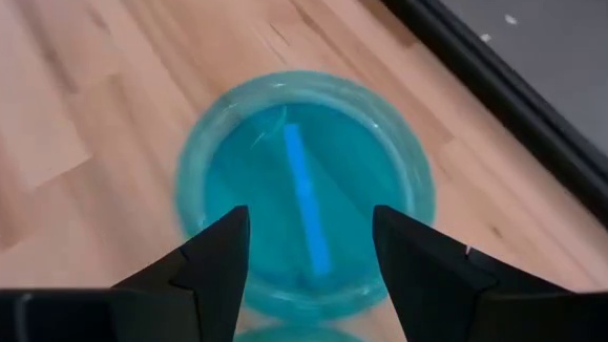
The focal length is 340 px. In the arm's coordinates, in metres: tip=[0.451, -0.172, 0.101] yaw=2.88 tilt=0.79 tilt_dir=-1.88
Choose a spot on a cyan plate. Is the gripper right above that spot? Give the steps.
Cyan plate: pixel (302, 188)
Spot straight below the gripper: (292, 261)
Error right in the picture ≈ 0.006 m
Error up in the picture ≈ 0.046 m
Picture right, in the arm's axes = (cos(yaw), sin(yaw)) = (cos(2.88), sin(2.88)) = (-0.966, 0.259)
Picture up, in the arm's axes = (-sin(yaw), cos(yaw)) = (-0.259, -0.966)
Move = error right * picture right + error up * picture up = 0.006 * (-0.966, 0.259) + 0.046 * (-0.259, -0.966) = (-0.018, -0.043) m
Target = tip + move = (0.451, -0.172) + (-0.018, -0.043) = (0.433, -0.215) m
Distance to move = sqrt((-0.018)^2 + (-0.043)^2) = 0.047 m
Lined up (within 0.02 m)? 0.047 >= 0.02, so no
